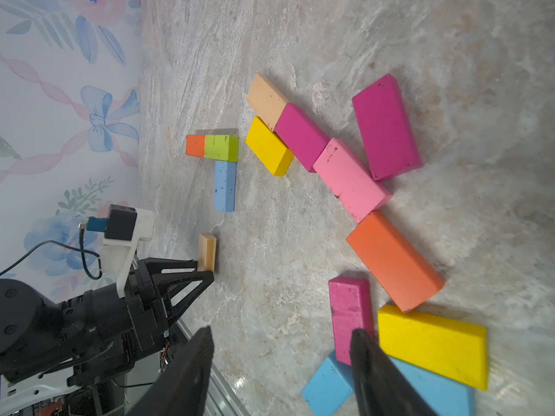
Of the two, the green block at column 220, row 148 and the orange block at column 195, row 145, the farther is the orange block.
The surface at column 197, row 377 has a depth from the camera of 81mm.
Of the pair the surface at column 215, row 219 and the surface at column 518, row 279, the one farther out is the surface at column 215, row 219.
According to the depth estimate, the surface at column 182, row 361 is 75mm from the camera.
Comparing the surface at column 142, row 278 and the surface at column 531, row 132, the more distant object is the surface at column 142, row 278.
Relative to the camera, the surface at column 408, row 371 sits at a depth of 152mm.
